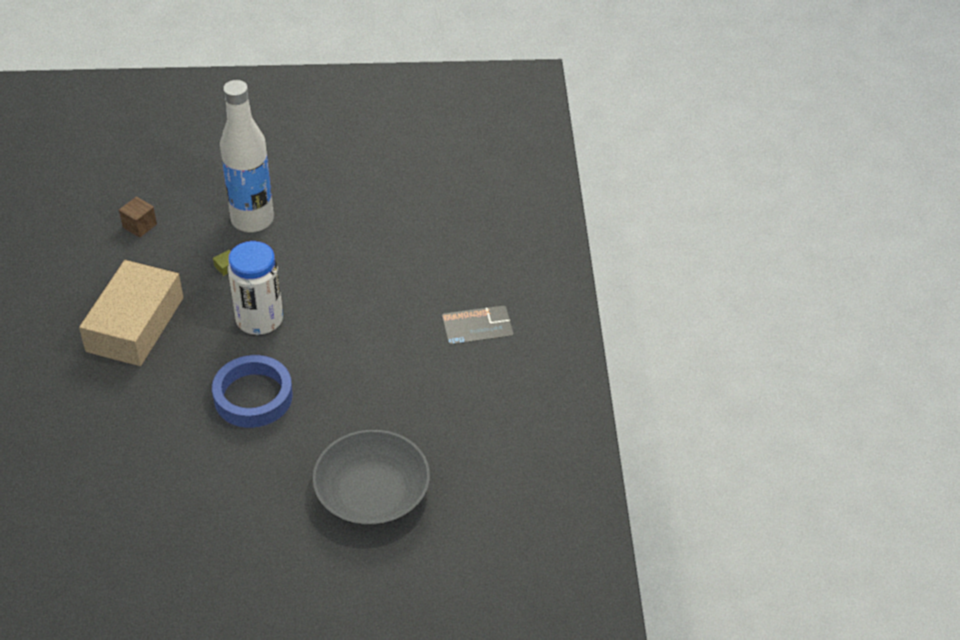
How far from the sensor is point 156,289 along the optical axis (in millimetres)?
1981

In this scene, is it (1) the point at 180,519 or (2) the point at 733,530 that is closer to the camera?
(1) the point at 180,519

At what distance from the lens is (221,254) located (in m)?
2.072

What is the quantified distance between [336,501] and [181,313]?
0.382 metres

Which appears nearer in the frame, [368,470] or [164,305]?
[368,470]

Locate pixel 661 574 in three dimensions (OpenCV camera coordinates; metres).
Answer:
(0.325, 0.456, 2.730)

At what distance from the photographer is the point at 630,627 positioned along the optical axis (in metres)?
1.707

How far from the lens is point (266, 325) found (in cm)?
197.9

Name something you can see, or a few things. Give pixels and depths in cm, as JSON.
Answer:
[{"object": "bowl", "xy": [371, 476], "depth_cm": 183.8}, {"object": "jar", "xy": [255, 288], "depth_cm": 192.5}]

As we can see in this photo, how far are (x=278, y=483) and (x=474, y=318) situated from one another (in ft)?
1.179

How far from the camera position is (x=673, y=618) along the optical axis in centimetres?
266.9

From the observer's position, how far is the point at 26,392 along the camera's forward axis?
75.71 inches

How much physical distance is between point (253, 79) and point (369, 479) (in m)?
0.794

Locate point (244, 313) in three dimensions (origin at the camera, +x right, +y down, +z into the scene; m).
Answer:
(-0.303, -0.008, 1.962)

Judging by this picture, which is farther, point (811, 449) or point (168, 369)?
point (811, 449)

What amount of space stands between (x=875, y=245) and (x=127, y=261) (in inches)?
72.88

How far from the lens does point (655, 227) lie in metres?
3.334

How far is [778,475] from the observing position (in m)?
2.883
